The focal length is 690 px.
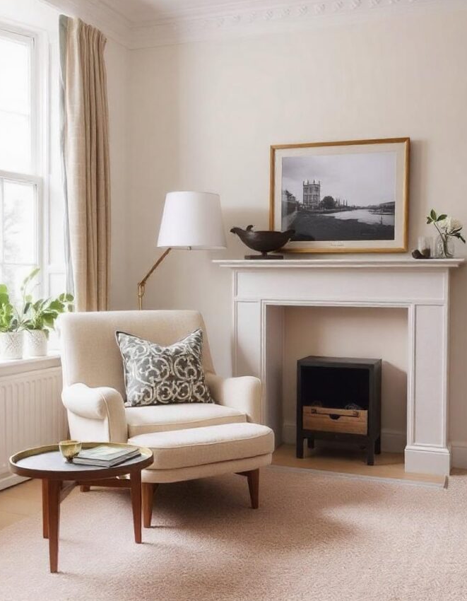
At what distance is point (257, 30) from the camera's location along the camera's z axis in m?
4.51

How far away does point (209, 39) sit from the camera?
4.65 m

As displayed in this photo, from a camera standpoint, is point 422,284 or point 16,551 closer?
point 16,551

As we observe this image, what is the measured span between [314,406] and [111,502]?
4.69ft

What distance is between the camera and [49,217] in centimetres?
433

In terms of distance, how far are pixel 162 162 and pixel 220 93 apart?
615mm

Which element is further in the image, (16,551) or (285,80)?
(285,80)

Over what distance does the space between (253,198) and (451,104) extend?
1341 mm

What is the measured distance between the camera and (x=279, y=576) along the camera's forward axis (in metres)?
2.52

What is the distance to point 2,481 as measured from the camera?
363 cm

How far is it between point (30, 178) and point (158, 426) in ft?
6.23

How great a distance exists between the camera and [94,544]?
9.33 feet

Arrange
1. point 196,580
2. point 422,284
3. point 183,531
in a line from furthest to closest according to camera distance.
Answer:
point 422,284, point 183,531, point 196,580

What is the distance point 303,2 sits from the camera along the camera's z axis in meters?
4.34

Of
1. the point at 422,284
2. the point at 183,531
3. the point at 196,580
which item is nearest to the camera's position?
the point at 196,580

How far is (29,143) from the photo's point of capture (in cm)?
429

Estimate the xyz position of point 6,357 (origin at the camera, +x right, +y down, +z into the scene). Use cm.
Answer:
(-124, 31, 375)

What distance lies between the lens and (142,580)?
8.17 feet

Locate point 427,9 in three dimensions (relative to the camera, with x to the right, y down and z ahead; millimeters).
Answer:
(1155, -1727, 4100)

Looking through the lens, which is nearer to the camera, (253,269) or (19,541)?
(19,541)

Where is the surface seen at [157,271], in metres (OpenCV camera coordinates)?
(-0.53, -0.20, 4.80)

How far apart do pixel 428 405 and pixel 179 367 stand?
146cm

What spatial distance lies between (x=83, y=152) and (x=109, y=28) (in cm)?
103
